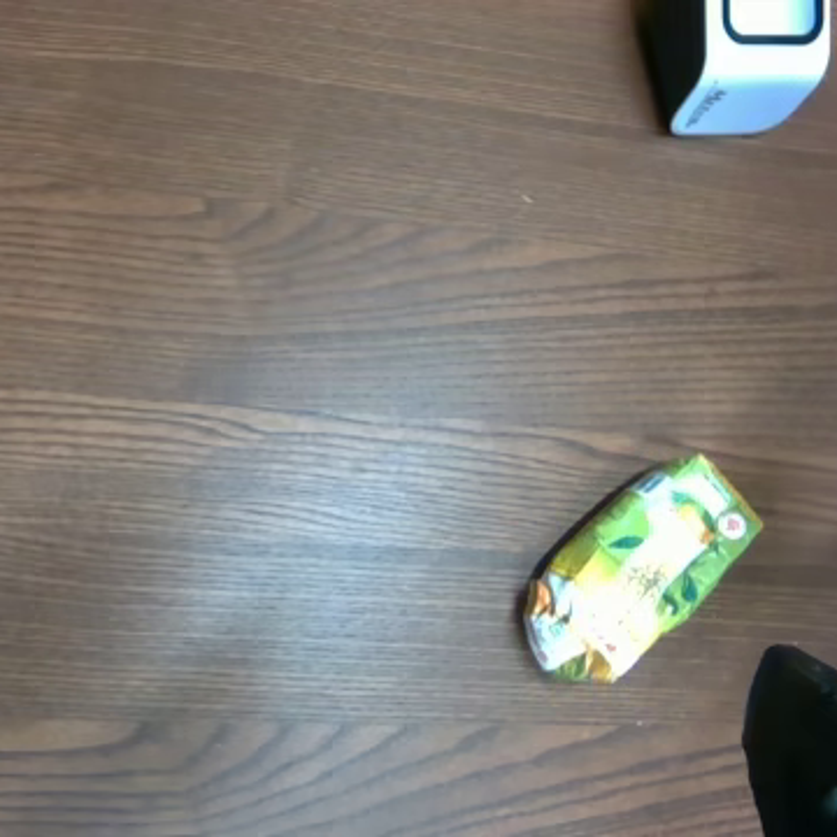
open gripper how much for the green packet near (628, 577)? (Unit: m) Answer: 0.067m
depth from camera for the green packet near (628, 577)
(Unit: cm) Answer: 38.8cm
